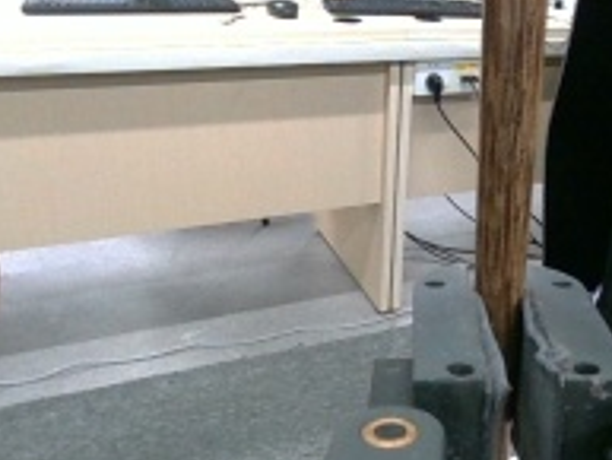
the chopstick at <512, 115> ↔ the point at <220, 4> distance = 64.9 inches
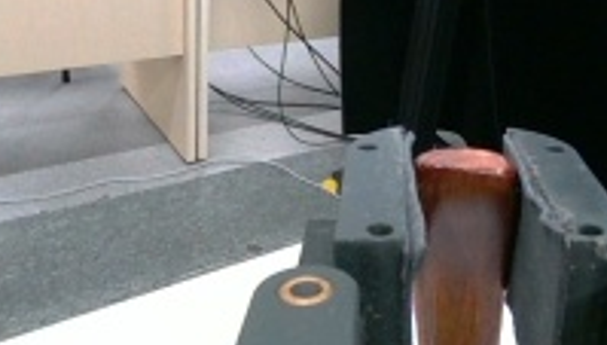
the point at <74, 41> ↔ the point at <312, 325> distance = 65.0 inches
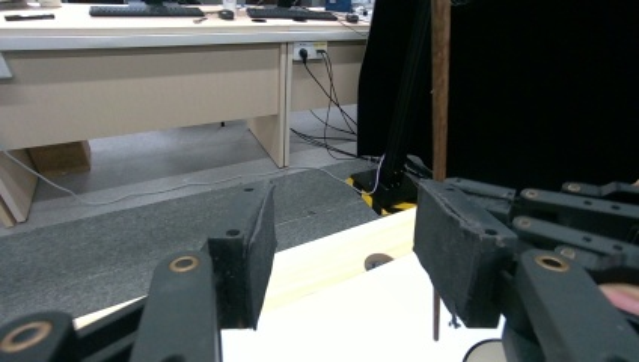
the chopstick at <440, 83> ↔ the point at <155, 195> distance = 65.4 inches
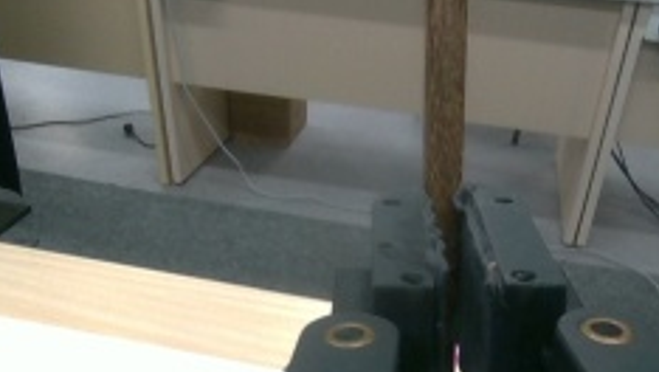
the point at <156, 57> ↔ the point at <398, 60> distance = 26.4 inches
